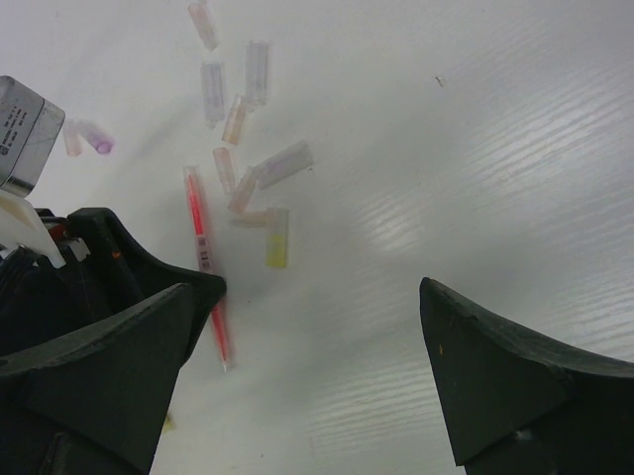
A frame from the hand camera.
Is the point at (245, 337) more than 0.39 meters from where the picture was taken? No.
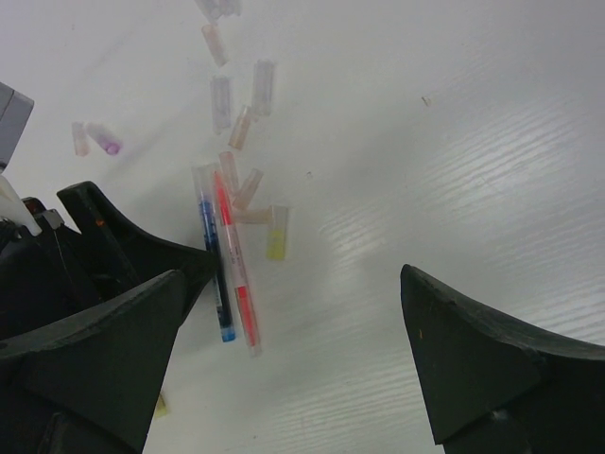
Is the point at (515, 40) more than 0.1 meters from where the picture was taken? Yes.
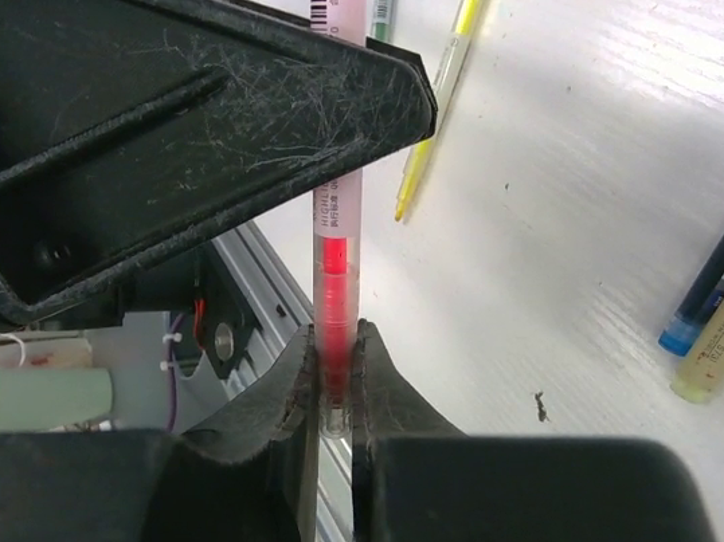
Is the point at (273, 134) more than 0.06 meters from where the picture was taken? Yes.
